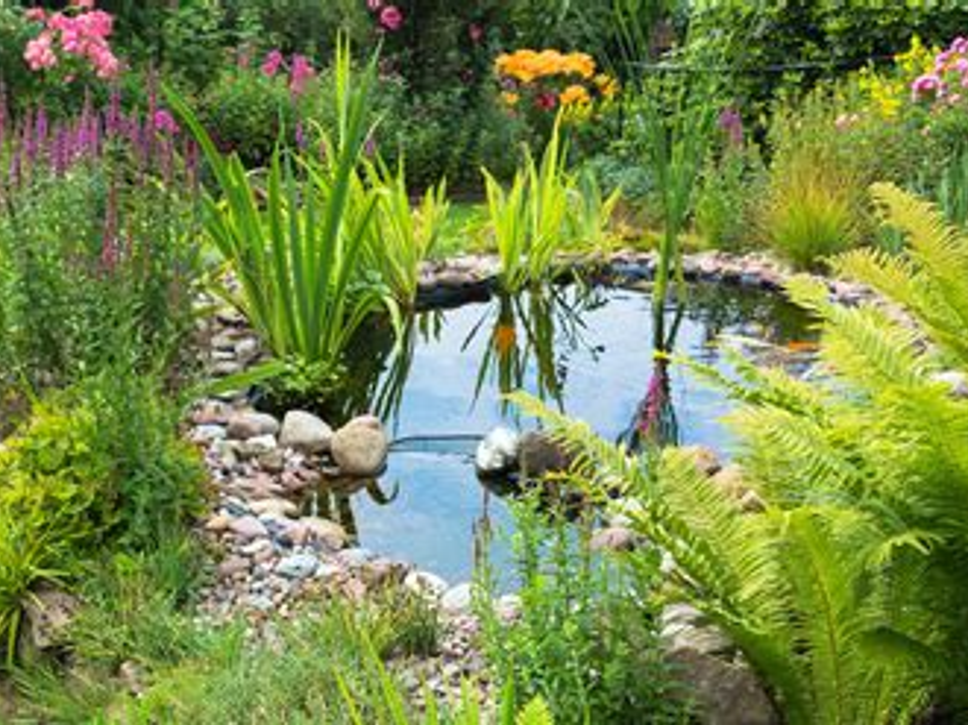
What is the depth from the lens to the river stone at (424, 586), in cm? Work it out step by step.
Edge pixels: (405, 576), (448, 589)
Actual size across the view ≈ 11.9 cm
Apparent size = √((448 - 405)² + (589 - 576)²) = 45 px
Focal length ≈ 1350 px
Depth = focal length × actual size / apparent size = 1350 × 11.9 / 45 = 357.0 cm
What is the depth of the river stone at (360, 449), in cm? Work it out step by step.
Edge pixels: (360, 415), (360, 477)
Actual size across the view ≈ 21.7 cm
Apparent size = 477 - 415 = 62 px
Depth = focal length × actual size / apparent size = 1350 × 21.7 / 62 = 472.5 cm
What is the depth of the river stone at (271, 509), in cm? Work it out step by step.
Edge pixels: (249, 507), (298, 508)
Actual size across the view ≈ 15.3 cm
Apparent size = √((298 - 249)² + (508 - 507)²) = 49 px
Depth = focal length × actual size / apparent size = 1350 × 15.3 / 49 = 421.5 cm
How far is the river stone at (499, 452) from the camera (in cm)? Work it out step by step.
Edge pixels: (496, 427), (496, 472)
Actual size across the view ≈ 15.8 cm
Apparent size = 472 - 427 = 45 px
Depth = focal length × actual size / apparent size = 1350 × 15.8 / 45 = 474.0 cm
